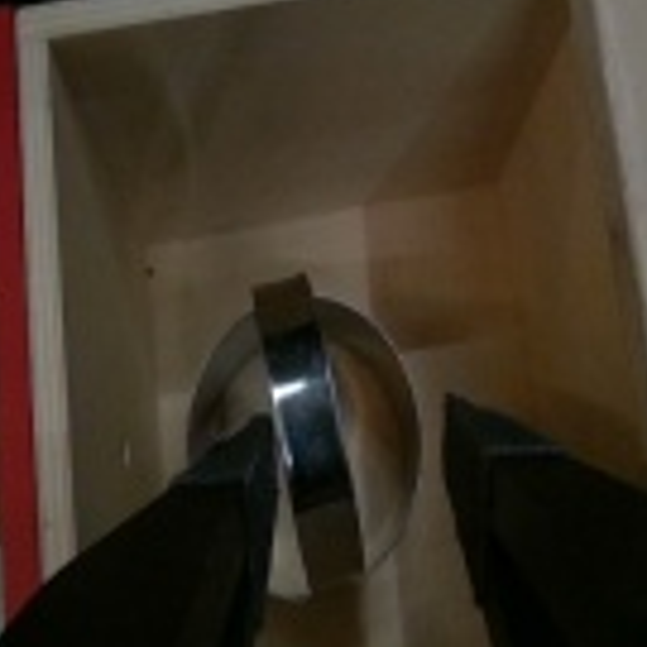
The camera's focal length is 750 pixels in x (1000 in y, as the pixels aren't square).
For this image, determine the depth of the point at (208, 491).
approx. 10.6 cm
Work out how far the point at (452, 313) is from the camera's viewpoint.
approx. 22.3 cm
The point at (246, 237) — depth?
approx. 22.8 cm
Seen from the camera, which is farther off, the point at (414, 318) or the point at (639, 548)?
the point at (414, 318)
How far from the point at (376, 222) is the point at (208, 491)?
approx. 13.4 cm
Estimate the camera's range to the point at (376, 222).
approx. 23.0 cm
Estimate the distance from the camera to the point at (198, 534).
approx. 9.5 cm
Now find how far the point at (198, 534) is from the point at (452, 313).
approx. 14.1 cm
